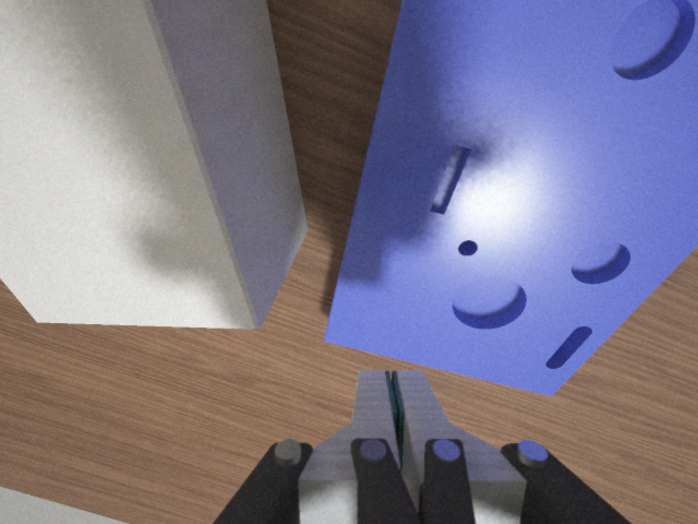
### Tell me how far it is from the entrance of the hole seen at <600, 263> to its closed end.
0.5 cm

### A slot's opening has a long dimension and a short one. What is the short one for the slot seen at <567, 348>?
0.6 cm

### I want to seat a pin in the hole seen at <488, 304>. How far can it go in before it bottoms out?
0.6 cm

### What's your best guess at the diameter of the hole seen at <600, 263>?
1.6 cm

